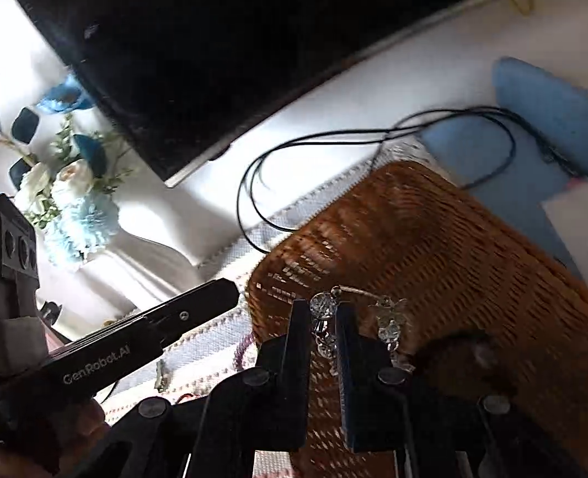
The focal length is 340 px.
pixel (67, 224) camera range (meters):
0.31
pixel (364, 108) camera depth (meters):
0.40
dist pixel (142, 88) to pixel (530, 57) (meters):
0.50
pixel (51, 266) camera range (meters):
0.50
